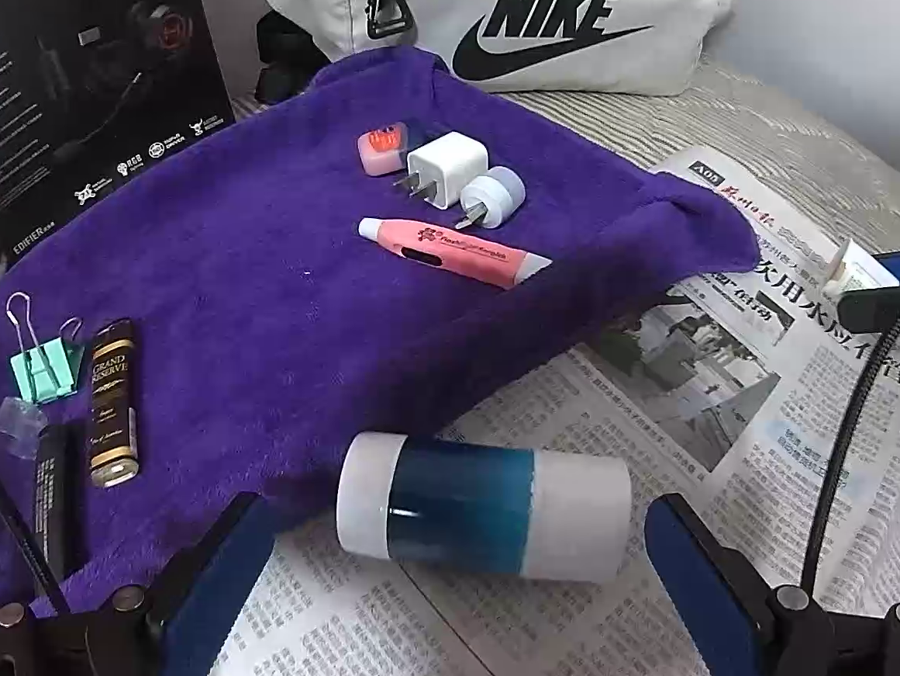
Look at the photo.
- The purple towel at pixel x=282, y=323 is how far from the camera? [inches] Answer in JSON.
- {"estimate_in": 7.3}
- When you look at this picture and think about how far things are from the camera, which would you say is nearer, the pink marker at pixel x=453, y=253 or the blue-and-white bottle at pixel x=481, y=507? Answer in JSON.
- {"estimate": "blue-and-white bottle"}
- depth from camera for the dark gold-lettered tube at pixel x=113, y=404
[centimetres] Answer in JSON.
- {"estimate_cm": 15.4}
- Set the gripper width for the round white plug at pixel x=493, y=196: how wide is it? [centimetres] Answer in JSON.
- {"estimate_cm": 2.2}
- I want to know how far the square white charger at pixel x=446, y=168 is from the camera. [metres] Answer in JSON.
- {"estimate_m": 0.201}
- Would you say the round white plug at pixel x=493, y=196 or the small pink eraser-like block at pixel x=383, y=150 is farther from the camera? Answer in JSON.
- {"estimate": "small pink eraser-like block"}
